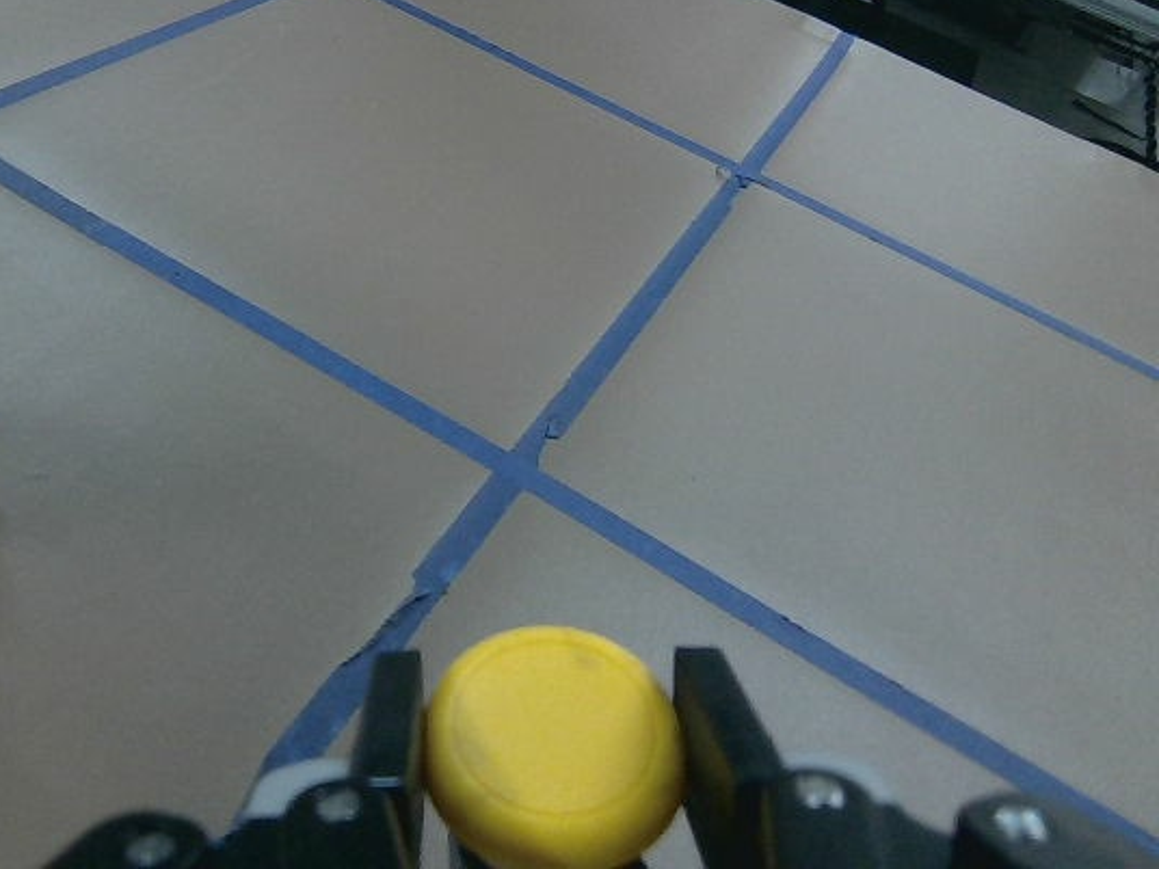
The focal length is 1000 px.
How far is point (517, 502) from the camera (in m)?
0.289
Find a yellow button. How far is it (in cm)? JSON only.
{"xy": [550, 729], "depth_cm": 13.9}
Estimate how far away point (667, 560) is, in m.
0.286
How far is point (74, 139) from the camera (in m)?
0.362
